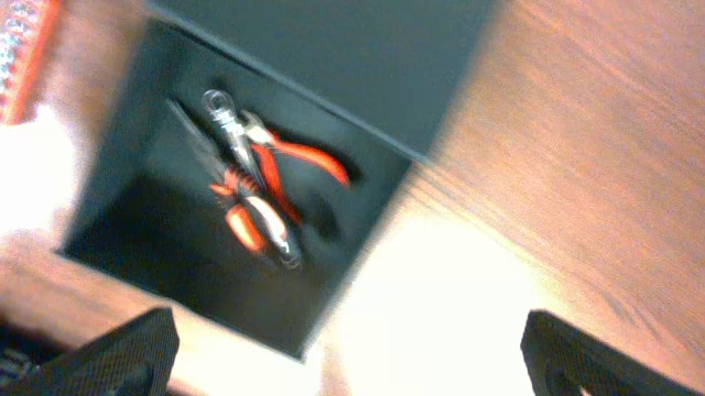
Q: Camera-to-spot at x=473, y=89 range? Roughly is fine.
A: The spot at x=473, y=89 is at a depth of 30 cm.
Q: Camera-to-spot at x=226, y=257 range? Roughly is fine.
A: The spot at x=226, y=257 is at a depth of 34 cm.
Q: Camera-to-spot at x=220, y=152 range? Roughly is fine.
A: The spot at x=220, y=152 is at a depth of 31 cm.
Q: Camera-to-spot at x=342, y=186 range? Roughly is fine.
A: The spot at x=342, y=186 is at a depth of 32 cm.
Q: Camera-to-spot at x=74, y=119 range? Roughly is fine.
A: The spot at x=74, y=119 is at a depth of 30 cm.
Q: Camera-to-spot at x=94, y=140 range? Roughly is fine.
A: The spot at x=94, y=140 is at a depth of 31 cm.
